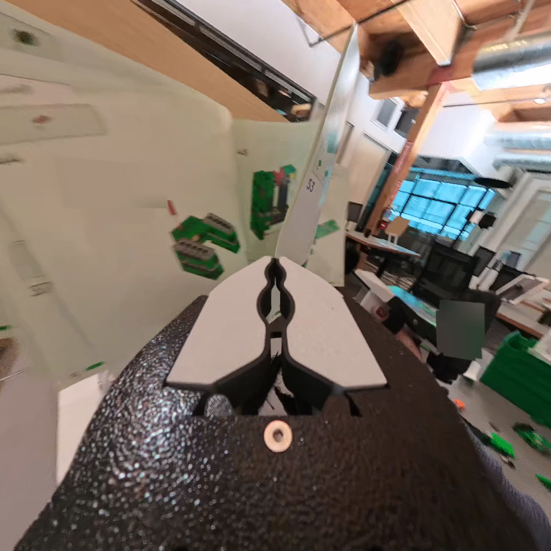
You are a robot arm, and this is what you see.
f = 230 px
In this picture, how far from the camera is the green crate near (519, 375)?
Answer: ~55.6 centimetres.
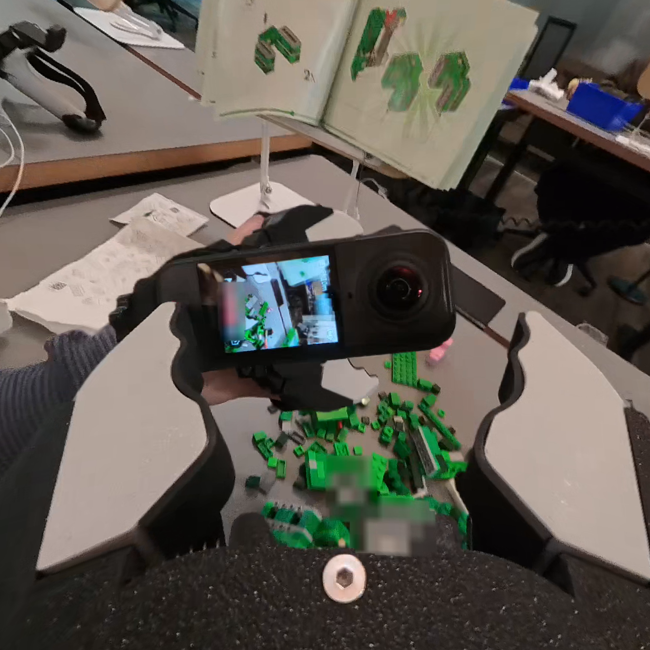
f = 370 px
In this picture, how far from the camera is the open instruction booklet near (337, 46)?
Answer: ~42.3 centimetres.
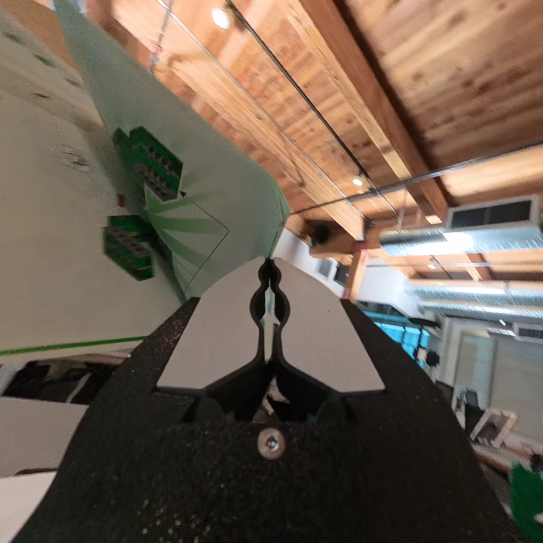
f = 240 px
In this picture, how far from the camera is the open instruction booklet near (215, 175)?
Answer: ~14.5 centimetres.
